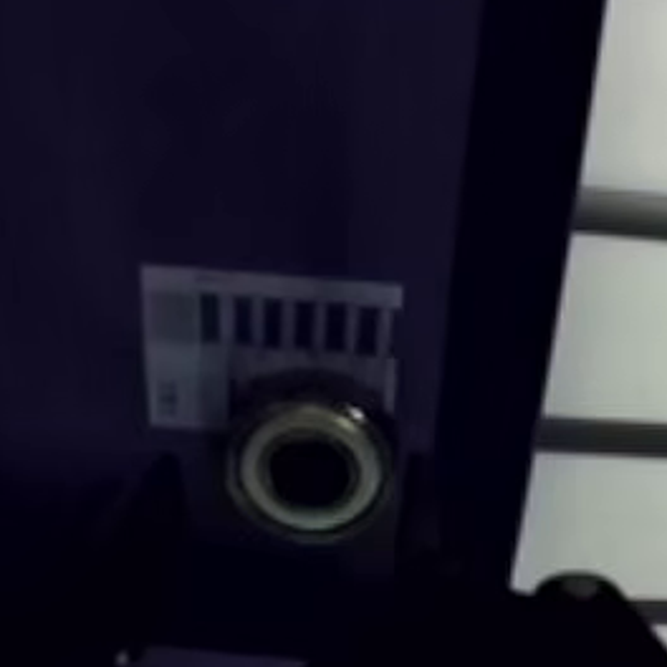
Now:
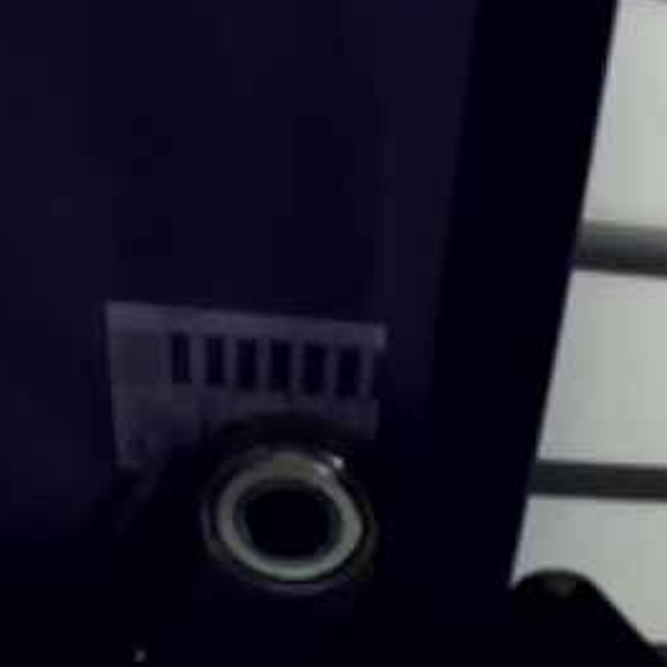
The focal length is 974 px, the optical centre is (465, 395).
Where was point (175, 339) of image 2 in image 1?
[206, 300]
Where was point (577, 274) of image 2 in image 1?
[577, 239]
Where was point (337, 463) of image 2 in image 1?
[357, 416]
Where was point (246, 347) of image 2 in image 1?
[272, 307]
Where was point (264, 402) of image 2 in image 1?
[288, 359]
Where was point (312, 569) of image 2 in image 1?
[331, 519]
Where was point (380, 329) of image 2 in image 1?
[397, 289]
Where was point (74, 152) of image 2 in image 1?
[112, 125]
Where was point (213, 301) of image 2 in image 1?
[241, 264]
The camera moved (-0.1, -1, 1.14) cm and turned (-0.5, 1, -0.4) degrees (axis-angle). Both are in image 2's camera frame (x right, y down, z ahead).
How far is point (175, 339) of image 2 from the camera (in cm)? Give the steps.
Match in image 1: (206, 300)
Lens distortion: too large to triangulate
Depth ≈ 16.7 cm
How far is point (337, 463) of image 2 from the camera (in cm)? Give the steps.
Match in image 1: (357, 416)
Lens distortion: small
Corrected for the turn = (357, 416) rotated by (0.5, -1, 0.4) degrees = (340, 407)
Shift in y = 407 - 463 = -56 px
Pixels from centre = 407 - 395 = 12 px
Depth = (focal length * move down - pixels from centre * move ahead) / shift = (974 * (-1) - 12 * 1.14) / (-56) = (-974 - 13.68) / (-56) = -987.68 / (-56) = 17.6 cm
